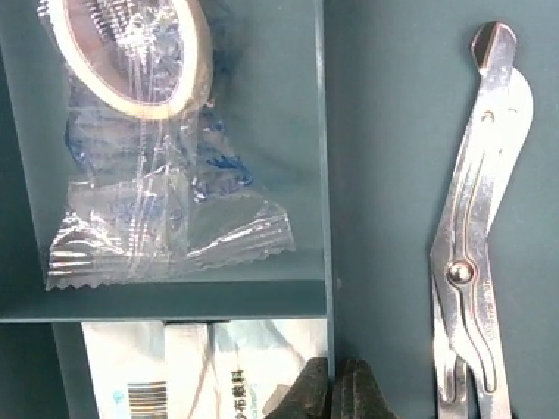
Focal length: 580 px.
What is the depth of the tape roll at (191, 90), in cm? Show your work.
Actual size ~ 3.1 cm
Opposite edges: (55, 31), (209, 31)
Size in pixels = 209 - 55 = 154 px
Depth = focal length * actual size / size in pixels = 580 * 3.1 / 154 = 11.7 cm
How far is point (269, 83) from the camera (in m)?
0.139
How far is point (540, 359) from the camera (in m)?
0.159
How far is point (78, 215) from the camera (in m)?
0.143
